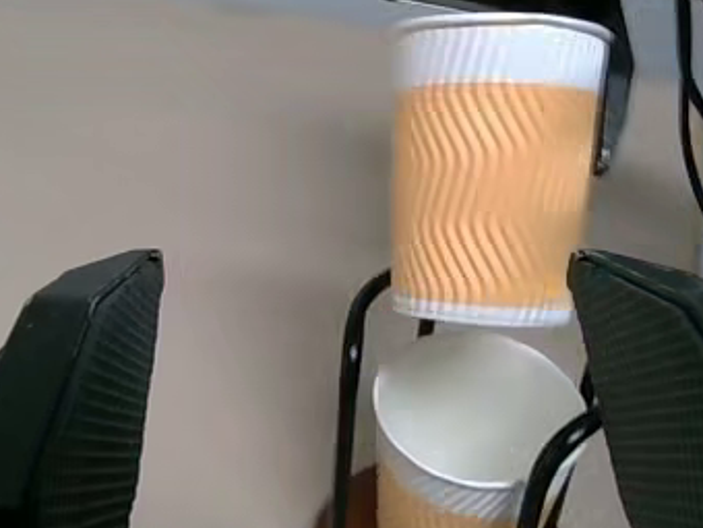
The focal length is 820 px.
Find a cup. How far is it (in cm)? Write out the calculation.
Location: (497, 88)
Edges: (491, 323), (505, 15)
Apparent size = √((505 - 491)² + (323 - 15)²) = 308 px
True size ≈ 8.8 cm
Depth = focal length × true size / apparent size = 820 × 8.8 / 308 = 23.4 cm
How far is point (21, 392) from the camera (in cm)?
6.8
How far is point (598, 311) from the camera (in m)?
0.099
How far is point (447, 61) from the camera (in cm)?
23.4
